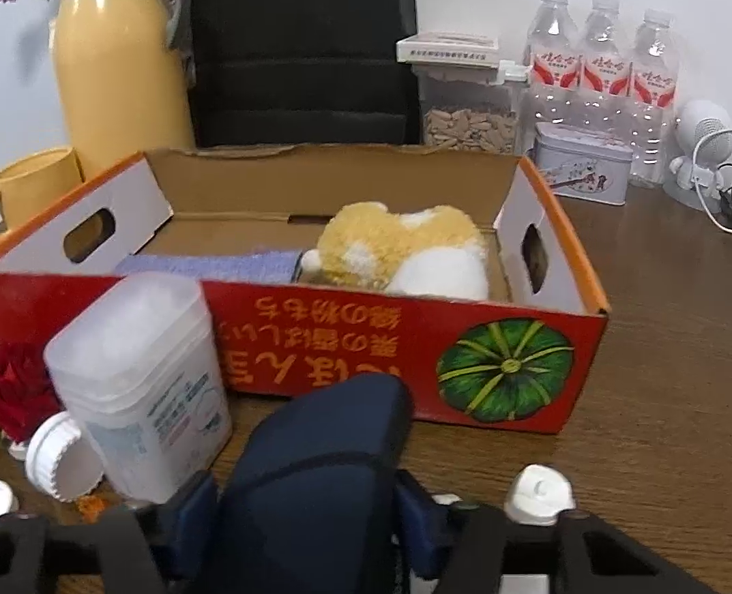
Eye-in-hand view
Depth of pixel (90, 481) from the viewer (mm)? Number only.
190
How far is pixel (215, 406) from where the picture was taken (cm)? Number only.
20.9
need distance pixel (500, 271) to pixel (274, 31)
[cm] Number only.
37.7
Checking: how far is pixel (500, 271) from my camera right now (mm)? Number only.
366
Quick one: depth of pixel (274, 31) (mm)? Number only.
517
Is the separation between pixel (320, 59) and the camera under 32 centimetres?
No
